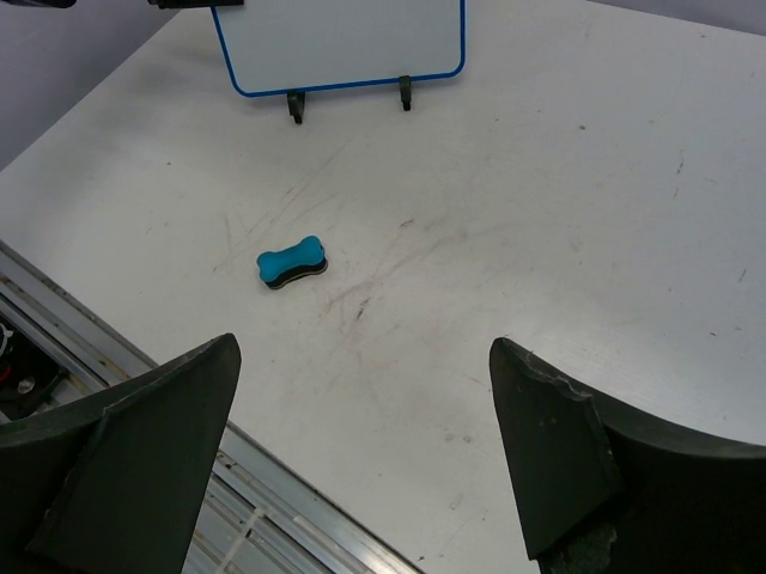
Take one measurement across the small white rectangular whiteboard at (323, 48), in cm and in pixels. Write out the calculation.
Actual span ~ 30.1 cm
Opposite edges: (223, 48), (464, 48)
Apparent span = 464 - 223 = 241 px
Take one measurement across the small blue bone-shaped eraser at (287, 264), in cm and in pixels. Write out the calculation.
Actual span ~ 7.1 cm
Opposite edges: (260, 274), (323, 251)
Apparent span = sqrt((323 - 260)**2 + (274 - 251)**2) = 67 px
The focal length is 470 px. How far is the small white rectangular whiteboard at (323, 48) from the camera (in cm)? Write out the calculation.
Distance from the camera = focal length * actual span / apparent span = 470 * 30.1 / 241 = 58.7 cm
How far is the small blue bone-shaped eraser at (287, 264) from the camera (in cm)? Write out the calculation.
Distance from the camera = focal length * actual span / apparent span = 470 * 7.1 / 67 = 49.8 cm
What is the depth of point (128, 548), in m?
0.085
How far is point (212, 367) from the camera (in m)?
0.125
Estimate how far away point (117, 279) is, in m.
0.559
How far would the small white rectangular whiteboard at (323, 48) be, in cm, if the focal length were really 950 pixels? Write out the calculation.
Distance from the camera = focal length * actual span / apparent span = 950 * 30.1 / 241 = 118.7 cm
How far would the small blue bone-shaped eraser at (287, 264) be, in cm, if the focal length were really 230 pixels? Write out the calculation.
Distance from the camera = focal length * actual span / apparent span = 230 * 7.1 / 67 = 24.4 cm
